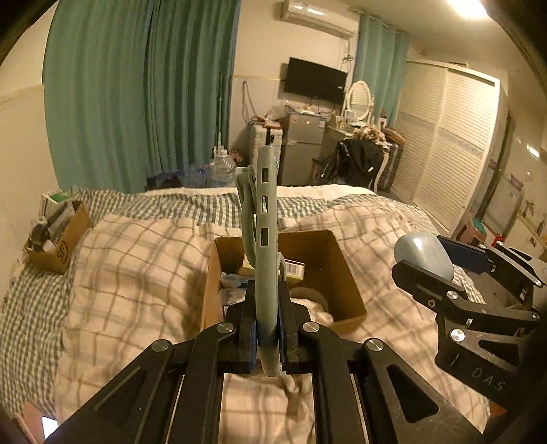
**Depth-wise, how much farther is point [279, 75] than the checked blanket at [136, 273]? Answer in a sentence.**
Relative to the camera, point [279, 75] is deeper than the checked blanket at [136, 273] by 149.0 cm.

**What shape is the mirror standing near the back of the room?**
Oval

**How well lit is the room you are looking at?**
Brightly lit

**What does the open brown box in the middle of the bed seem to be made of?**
It seems to be made of cardboard.

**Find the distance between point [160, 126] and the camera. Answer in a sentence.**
From where the picture was taken, point [160, 126] is about 187.2 cm away.

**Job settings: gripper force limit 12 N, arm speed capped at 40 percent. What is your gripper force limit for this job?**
12 N

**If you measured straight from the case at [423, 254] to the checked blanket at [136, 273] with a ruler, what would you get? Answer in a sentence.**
The 3D distance between the case at [423, 254] and the checked blanket at [136, 273] comes to 38.1 cm.

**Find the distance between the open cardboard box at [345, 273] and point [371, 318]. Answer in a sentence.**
The vector from the open cardboard box at [345, 273] to point [371, 318] has a length of 10.7 cm.

